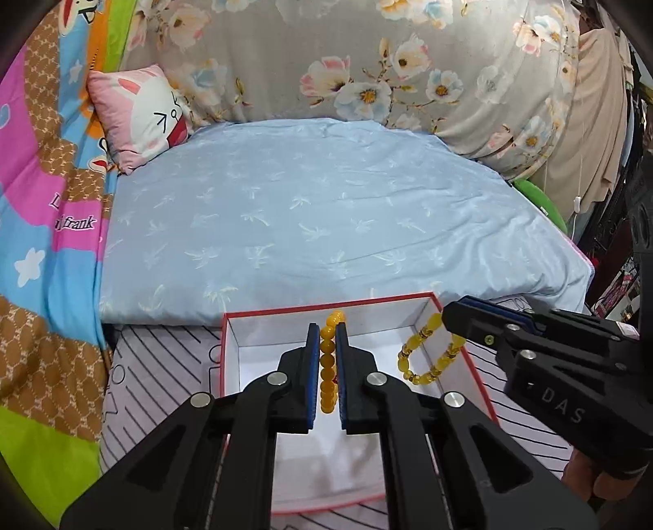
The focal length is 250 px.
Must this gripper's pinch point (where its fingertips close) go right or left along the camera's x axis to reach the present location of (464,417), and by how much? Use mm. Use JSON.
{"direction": "right", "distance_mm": 40}

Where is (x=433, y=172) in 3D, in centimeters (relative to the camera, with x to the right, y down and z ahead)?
(32.6, -28.2, 68.2)

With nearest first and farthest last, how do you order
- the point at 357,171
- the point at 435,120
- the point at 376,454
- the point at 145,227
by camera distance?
the point at 376,454 → the point at 145,227 → the point at 357,171 → the point at 435,120

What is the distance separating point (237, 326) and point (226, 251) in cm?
12.6

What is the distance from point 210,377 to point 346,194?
1.297 ft

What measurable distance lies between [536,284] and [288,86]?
3.098 ft

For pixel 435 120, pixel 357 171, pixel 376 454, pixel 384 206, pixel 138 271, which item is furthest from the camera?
pixel 435 120

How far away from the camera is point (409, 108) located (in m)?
0.835

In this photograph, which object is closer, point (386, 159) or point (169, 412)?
point (169, 412)

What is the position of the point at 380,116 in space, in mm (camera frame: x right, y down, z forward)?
(218, -598, 870)

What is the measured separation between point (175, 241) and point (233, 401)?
0.327m

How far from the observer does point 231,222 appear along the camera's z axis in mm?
371

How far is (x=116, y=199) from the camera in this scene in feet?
1.296

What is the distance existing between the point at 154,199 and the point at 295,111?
64.8cm

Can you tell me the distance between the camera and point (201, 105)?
706 millimetres

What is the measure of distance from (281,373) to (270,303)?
201 mm

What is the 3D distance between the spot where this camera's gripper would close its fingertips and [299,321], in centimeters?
12.5

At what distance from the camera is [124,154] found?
46.6 centimetres

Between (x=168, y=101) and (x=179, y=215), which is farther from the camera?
(x=168, y=101)

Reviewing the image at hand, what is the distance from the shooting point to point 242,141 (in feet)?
2.203

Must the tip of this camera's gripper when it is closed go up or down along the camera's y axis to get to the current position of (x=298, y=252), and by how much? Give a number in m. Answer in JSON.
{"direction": "up", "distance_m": 0.052}

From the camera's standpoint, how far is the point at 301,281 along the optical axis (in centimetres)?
30.5

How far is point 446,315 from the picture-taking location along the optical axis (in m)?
0.135

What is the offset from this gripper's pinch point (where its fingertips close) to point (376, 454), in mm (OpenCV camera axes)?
(49, 149, 59)

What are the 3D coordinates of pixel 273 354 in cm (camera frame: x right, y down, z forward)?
(-5.8, 9.9, 26.1)

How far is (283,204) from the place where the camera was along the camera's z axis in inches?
16.76

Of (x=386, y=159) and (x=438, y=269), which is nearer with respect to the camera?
(x=438, y=269)
